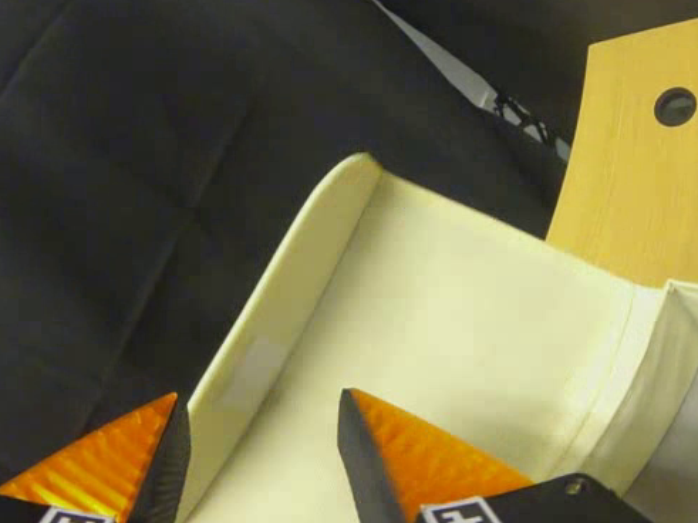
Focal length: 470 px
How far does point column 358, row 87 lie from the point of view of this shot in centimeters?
78.0 centimeters
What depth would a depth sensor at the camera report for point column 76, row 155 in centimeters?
67.1 centimeters
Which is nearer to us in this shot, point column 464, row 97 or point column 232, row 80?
point column 232, row 80
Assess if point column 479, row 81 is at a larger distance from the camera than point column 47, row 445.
yes
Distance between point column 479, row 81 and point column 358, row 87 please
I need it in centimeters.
30.0 centimeters
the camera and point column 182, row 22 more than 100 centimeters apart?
no
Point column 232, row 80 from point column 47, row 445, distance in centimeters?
85.1 centimeters
